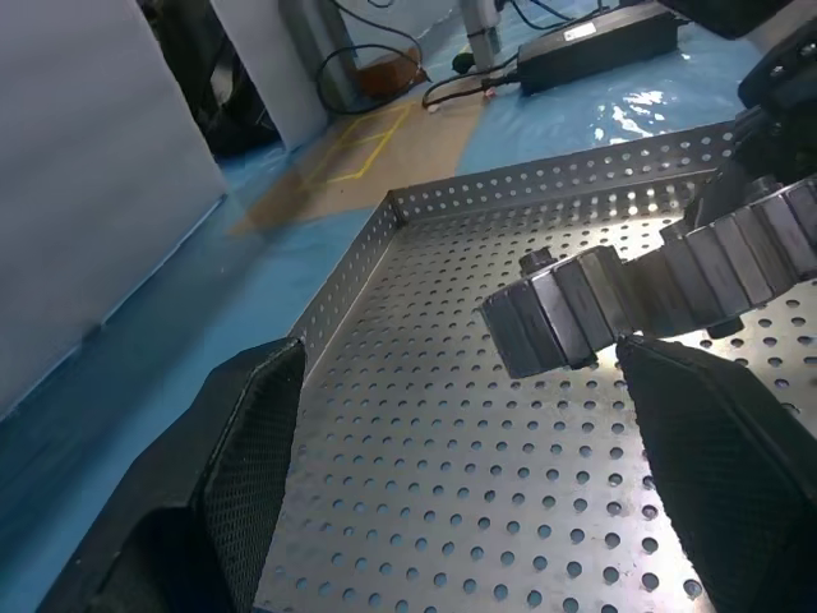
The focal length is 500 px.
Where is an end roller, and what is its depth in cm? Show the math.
Position in the image: (562, 307)
Opposite edges: (490, 329), (630, 288)
Apparent size = √((630 − 490)² + (329 − 288)²) = 146 px
Real size ≈ 4.1 cm
Distance from the camera = focal length × real size ÷ apparent size = 500 × 4.1 ÷ 146 = 14.0 cm
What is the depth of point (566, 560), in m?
0.214
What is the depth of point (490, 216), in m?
0.479
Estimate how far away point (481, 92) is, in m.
0.829
